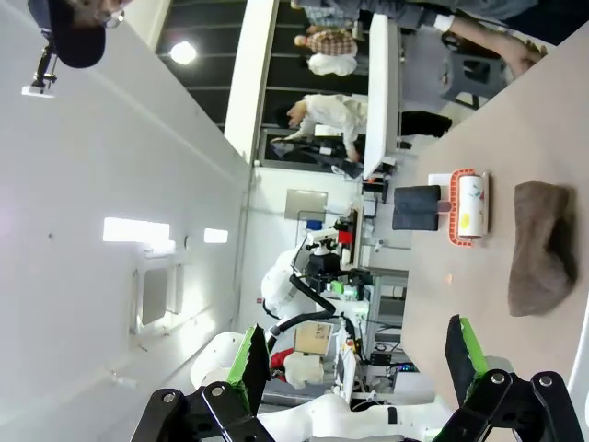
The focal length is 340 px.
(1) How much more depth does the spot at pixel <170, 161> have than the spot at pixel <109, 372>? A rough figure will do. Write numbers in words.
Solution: Ninety-one centimetres
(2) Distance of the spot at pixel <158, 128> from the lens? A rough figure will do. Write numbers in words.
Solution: Two hundred seventy-six centimetres
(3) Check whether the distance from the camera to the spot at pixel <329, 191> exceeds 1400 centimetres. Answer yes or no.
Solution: No
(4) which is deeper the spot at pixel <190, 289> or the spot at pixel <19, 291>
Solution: The spot at pixel <190, 289>
